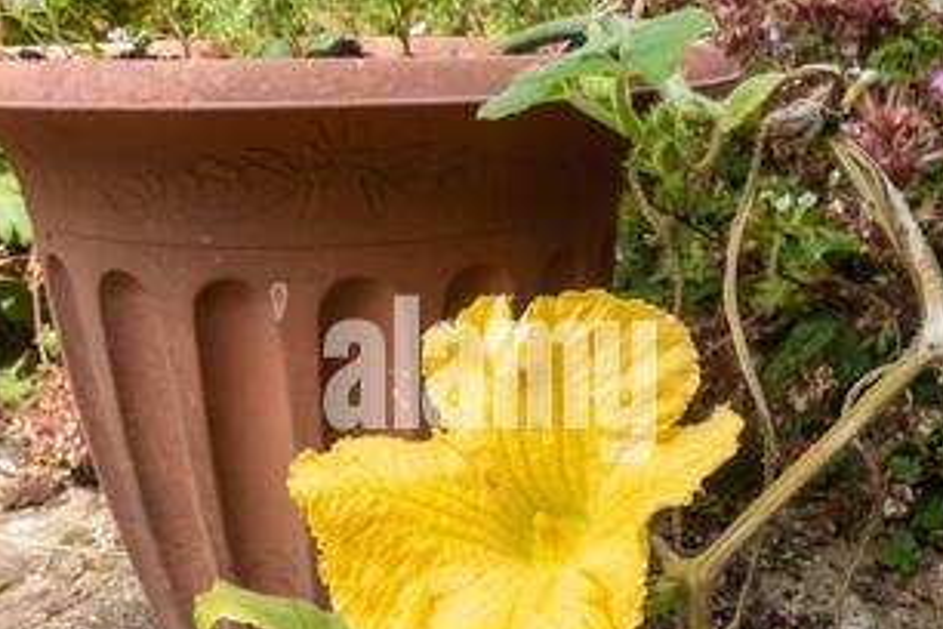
viewer distance to the yellow squash flower at (519, 501) (centimetres) = 66.1
how much farther the terracotta plant pot at (263, 269) is than the point at (543, 346) (centimetres) = 15.3
the terracotta plant pot at (263, 269) / the pot rim at (229, 81) distance (centimetres) = 9.2
the pot rim depth estimate (centimetres) = 74.5
depth at the point at (260, 451) (centimetres) = 85.8
the point at (624, 596) / the yellow squash flower at (519, 501) distance (centimetres) = 7.7
